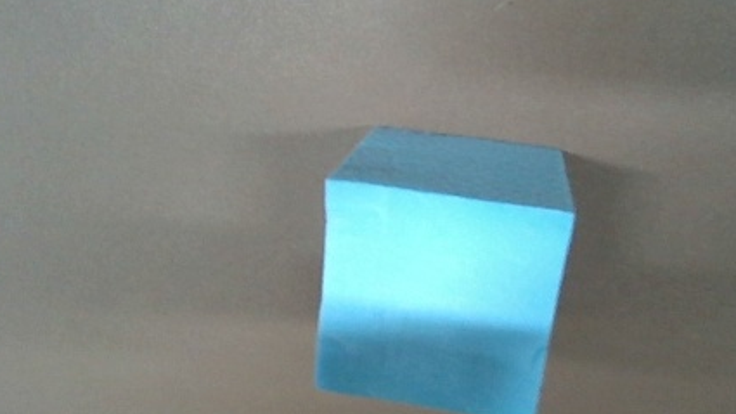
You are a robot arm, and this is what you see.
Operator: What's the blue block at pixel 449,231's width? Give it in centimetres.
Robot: 5.4 cm
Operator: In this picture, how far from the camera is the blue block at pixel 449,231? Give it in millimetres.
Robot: 151 mm
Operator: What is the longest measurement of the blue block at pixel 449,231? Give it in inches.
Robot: 3.0 in
